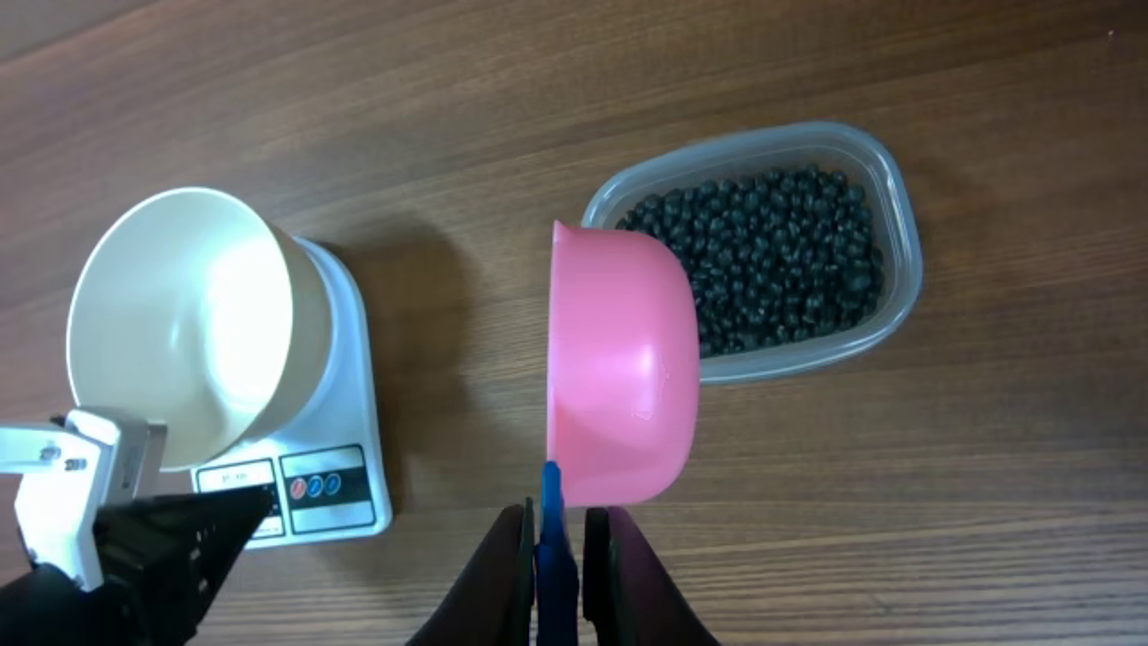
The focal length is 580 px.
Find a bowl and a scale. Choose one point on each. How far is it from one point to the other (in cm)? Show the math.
Bowl: at (201, 307), depth: about 40.6 cm
Scale: at (313, 463), depth: about 39.6 cm
Difference across the image: about 13.6 cm
Depth difference = 40.6 - 39.6 = 1.0 cm
Straight-line distance = sqrt(difference across the image^2 + depth difference^2) = sqrt(13.6^2 + 1.0^2) = 13.6 cm
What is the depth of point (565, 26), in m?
0.41
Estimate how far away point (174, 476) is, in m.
0.45
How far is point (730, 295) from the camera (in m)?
0.32
